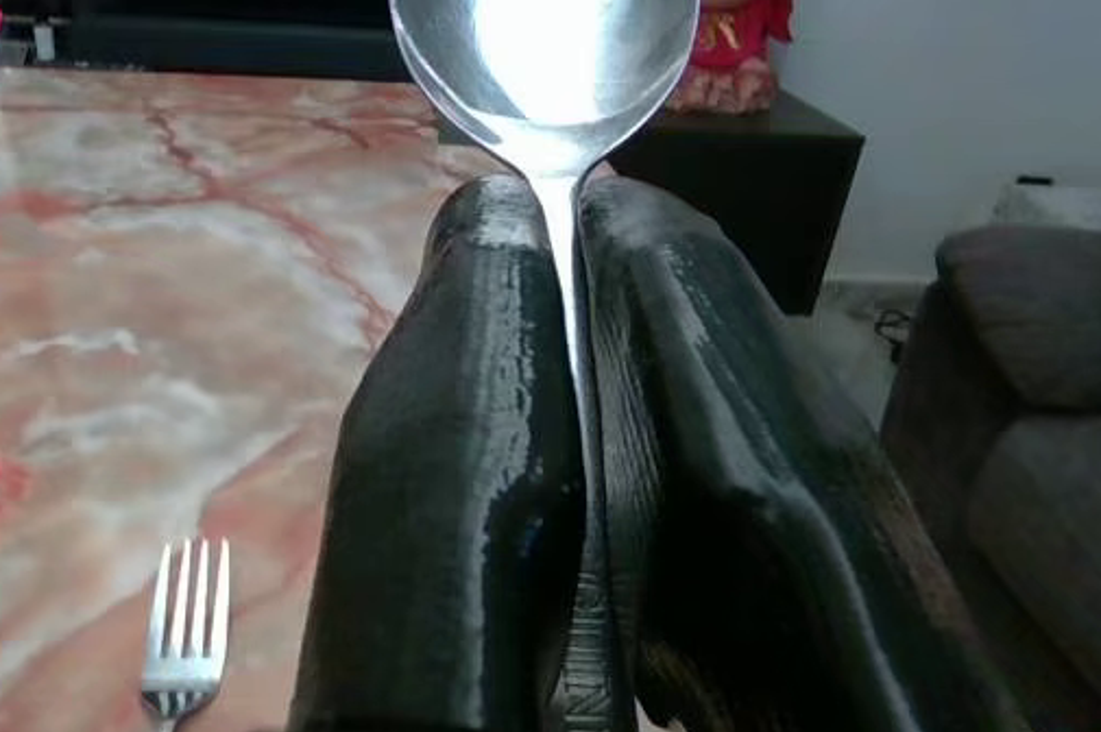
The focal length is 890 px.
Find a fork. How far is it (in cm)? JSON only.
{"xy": [182, 680], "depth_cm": 25.4}
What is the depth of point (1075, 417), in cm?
94.7
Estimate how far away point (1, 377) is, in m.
0.390
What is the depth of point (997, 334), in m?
0.988
